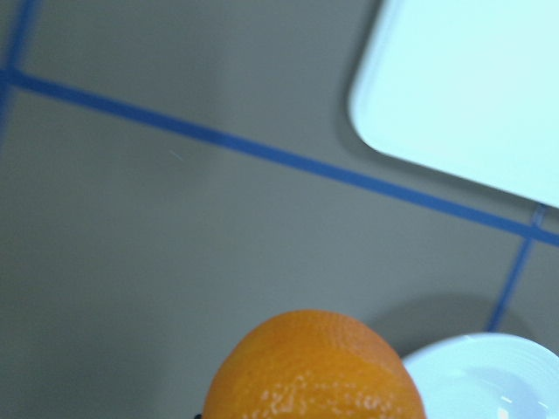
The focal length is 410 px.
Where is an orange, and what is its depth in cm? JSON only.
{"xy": [309, 364], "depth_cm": 11.5}
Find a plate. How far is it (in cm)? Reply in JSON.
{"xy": [482, 375], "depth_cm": 30.4}
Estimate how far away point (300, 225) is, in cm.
28.7
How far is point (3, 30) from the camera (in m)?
0.237
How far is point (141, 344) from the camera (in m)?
0.281
